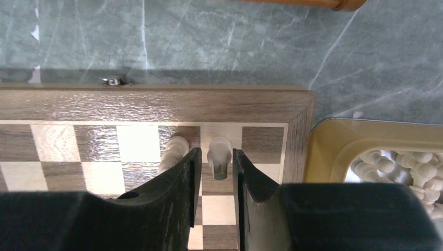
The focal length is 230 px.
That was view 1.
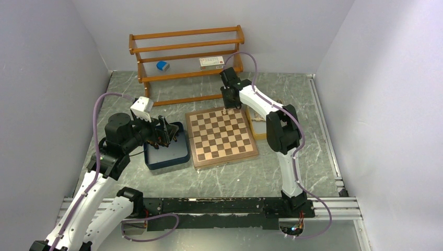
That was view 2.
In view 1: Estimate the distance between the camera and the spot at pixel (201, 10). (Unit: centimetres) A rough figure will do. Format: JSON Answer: {"estimate_cm": 16}
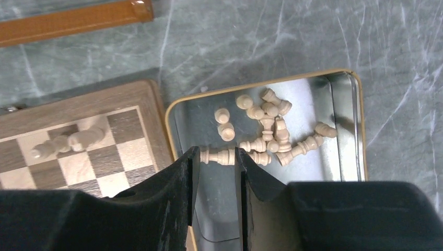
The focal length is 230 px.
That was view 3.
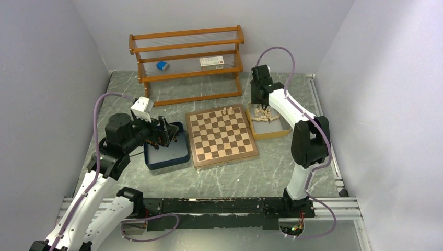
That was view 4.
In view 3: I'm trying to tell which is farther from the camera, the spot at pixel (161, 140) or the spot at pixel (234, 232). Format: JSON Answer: {"estimate": "spot at pixel (234, 232)"}
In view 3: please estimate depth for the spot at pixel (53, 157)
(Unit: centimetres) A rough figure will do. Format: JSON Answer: {"estimate_cm": 23}
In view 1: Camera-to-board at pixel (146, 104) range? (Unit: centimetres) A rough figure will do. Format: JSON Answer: {"estimate_cm": 16}
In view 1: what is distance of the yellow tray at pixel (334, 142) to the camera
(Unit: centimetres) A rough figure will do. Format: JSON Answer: {"estimate_cm": 16}
